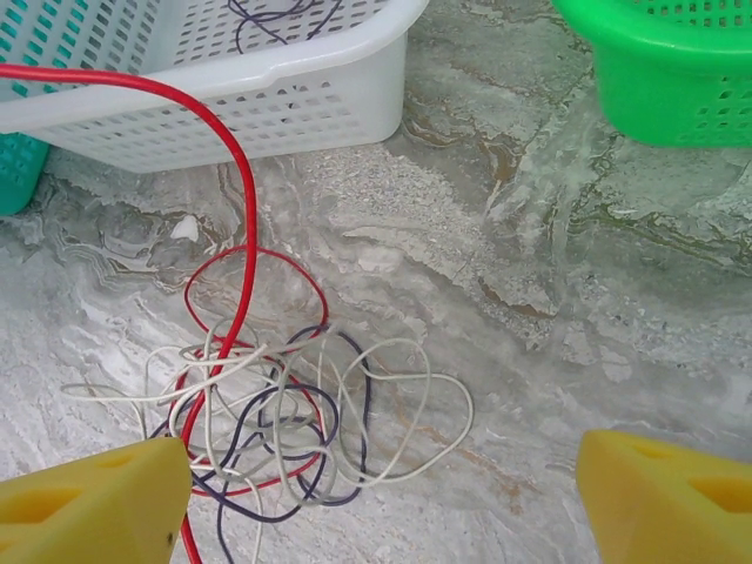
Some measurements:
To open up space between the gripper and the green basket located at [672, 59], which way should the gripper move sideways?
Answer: Left.
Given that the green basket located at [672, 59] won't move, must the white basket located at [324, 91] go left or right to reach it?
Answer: Right.
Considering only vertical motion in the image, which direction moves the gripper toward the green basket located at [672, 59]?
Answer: Up.
